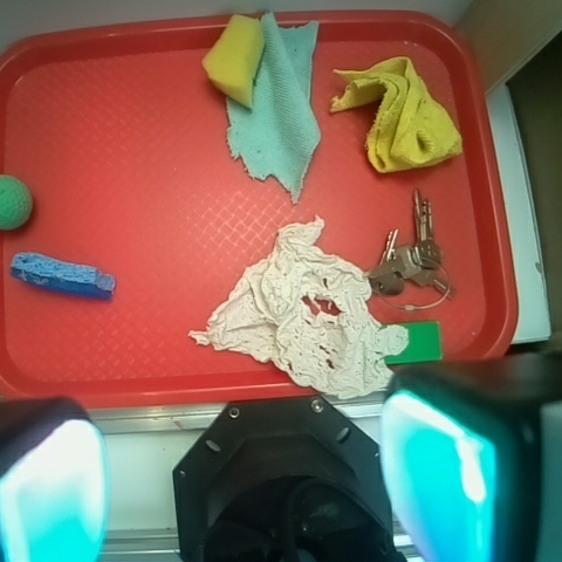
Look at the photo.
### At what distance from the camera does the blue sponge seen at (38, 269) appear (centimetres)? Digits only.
26.4

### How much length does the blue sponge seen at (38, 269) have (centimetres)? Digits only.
7.2

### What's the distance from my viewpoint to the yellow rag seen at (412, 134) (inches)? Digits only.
10.6

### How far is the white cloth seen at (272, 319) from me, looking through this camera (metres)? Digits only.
0.278

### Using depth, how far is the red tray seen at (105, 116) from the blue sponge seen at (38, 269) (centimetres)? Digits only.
13.2

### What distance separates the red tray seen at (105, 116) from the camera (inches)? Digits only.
11.8

